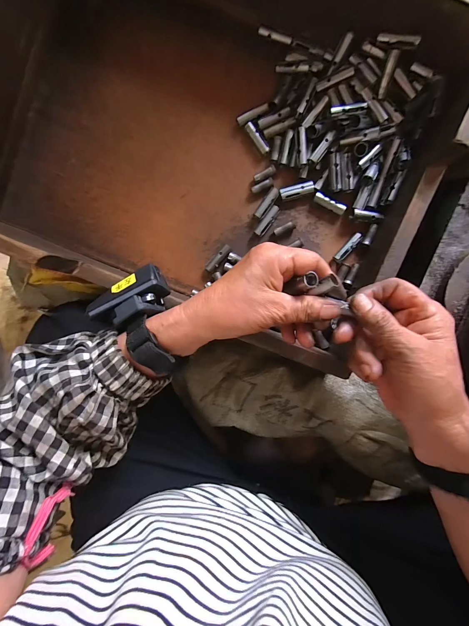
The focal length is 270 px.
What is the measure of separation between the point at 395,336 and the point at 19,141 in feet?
1.445

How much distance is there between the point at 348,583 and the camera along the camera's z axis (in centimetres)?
24.1

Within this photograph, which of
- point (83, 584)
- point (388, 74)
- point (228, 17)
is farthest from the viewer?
point (228, 17)

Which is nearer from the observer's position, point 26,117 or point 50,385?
point 50,385

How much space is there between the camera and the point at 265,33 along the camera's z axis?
11.47 inches

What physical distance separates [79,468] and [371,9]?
54.0 centimetres

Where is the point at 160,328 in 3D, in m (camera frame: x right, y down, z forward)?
(-0.060, 0.012, 0.219)

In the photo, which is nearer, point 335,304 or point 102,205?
point 335,304

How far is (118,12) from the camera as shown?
0.301 metres

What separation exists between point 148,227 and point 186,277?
0.246ft

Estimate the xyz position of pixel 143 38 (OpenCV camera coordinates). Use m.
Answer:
(-0.101, -0.302, 0.302)

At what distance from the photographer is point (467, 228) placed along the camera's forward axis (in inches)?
11.02

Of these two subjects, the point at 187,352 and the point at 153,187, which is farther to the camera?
the point at 153,187

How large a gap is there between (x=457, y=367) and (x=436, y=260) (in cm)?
13.8

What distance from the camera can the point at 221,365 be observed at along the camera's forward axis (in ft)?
1.126

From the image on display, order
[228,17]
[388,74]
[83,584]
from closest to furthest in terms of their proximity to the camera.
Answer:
[83,584], [388,74], [228,17]

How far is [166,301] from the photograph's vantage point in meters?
0.272

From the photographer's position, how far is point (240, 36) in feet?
1.003

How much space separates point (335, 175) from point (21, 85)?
1.155 feet

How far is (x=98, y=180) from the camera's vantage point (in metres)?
0.324

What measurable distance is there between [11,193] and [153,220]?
0.572ft

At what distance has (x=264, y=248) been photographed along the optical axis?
21.3cm

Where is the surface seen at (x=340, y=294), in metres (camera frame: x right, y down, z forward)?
(0.089, -0.015, 0.230)
